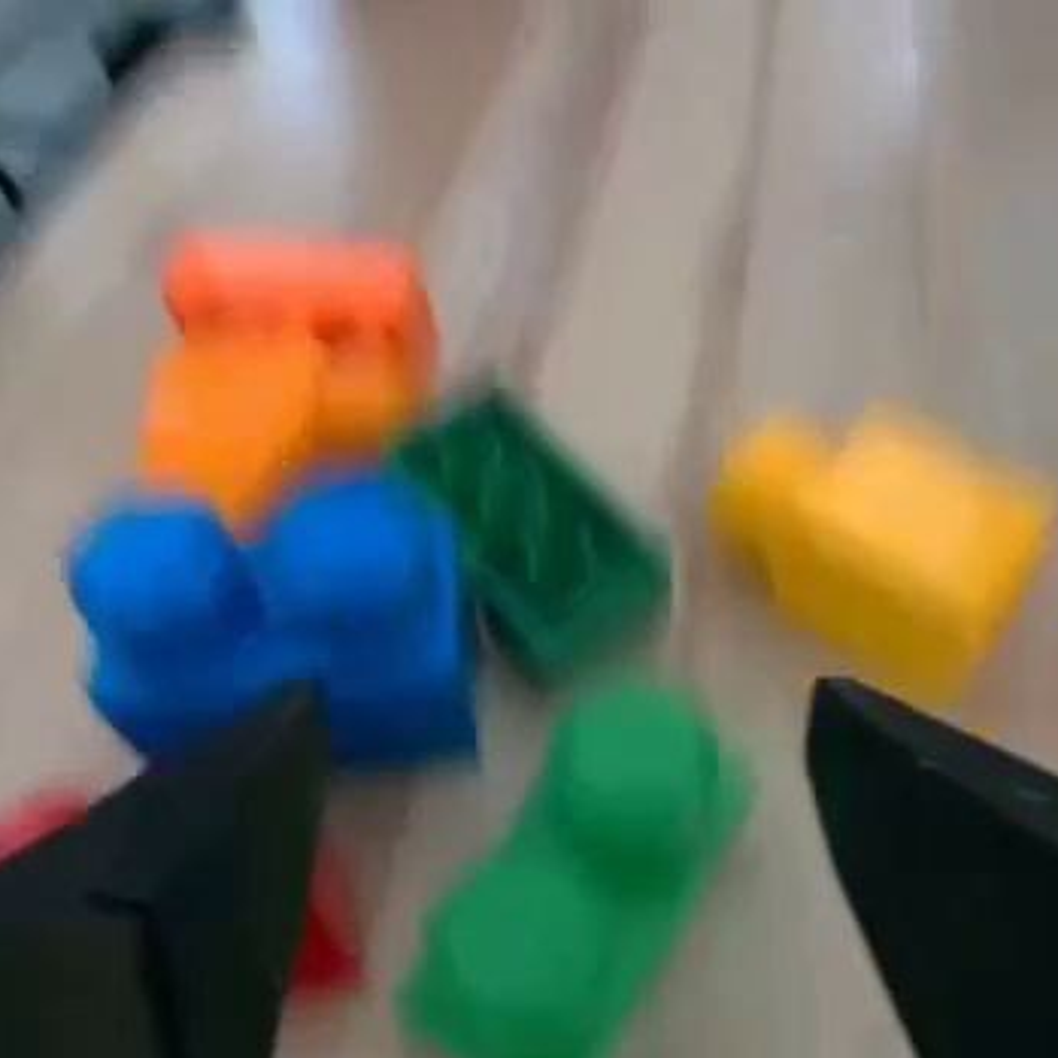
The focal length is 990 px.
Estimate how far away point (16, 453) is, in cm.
25.4
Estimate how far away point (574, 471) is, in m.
0.20
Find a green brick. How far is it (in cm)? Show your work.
Location: (553, 929)
Edges: (508, 840), (676, 937)
Apparent size = sqrt((676 - 508)^2 + (937 - 840)^2) = 194 px
Physical size: about 2.9 cm
Depth = focal length * physical size / apparent size = 990 * 2.9 / 194 = 14.8 cm
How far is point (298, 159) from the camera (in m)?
0.32
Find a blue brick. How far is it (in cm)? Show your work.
Location: (222, 619)
Edges: (96, 649), (461, 612)
Apparent size = sqrt((461 - 96)^2 + (649 - 612)^2) = 367 px
Physical size: about 5.9 cm
Depth = focal length * physical size / apparent size = 990 * 5.9 / 367 = 15.9 cm
